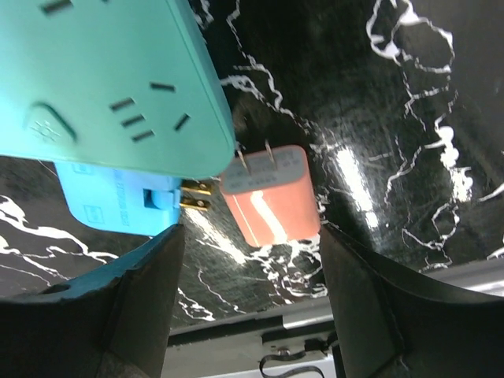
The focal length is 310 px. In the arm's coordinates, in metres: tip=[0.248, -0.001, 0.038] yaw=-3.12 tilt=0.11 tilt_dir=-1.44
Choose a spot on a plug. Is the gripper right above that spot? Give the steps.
Plug: pixel (266, 189)
Where the gripper would land: (251, 224)
Error right in the image ~ 0.006 m
Error up in the image ~ 0.023 m
Image right, in the arm's axes = (cos(yaw), sin(yaw)) = (cos(-3.12), sin(-3.12)) = (-1.000, -0.022)
Image up, in the arm's axes = (-sin(yaw), cos(yaw)) = (0.022, -1.000)
Move = error right * image right + error up * image up = 0.006 * (-1.000, -0.022) + 0.023 * (0.022, -1.000) = (-0.005, -0.023) m
Goal = tip + move = (0.248, -0.001) + (-0.005, -0.023) = (0.243, -0.024) m
Length of the move = sqrt((-0.005)**2 + (-0.023)**2) = 0.024 m
Lined up (within 0.02 m)? 0.024 >= 0.02, so no
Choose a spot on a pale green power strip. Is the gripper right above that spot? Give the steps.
Pale green power strip: pixel (109, 82)
Where the gripper would land: (251, 224)
Error right in the image ~ -0.040 m
Error up in the image ~ 0.078 m
Image right, in the arm's axes = (cos(yaw), sin(yaw)) = (cos(-3.12), sin(-3.12)) = (-1.000, -0.022)
Image up, in the arm's axes = (-sin(yaw), cos(yaw)) = (0.022, -1.000)
Move = error right * image right + error up * image up = -0.040 * (-1.000, -0.022) + 0.078 * (0.022, -1.000) = (0.042, -0.077) m
Goal = tip + move = (0.248, -0.001) + (0.042, -0.077) = (0.290, -0.078) m
Length of the move = sqrt(0.042**2 + (-0.077)**2) = 0.088 m
Lined up (within 0.02 m)? 0.088 >= 0.02, so no
